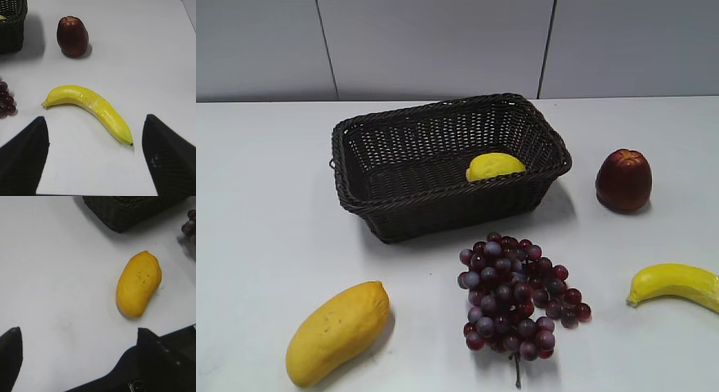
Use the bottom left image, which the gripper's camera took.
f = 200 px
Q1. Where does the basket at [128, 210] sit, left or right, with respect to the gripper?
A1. Right.

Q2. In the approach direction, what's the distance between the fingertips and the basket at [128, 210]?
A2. 283 mm.

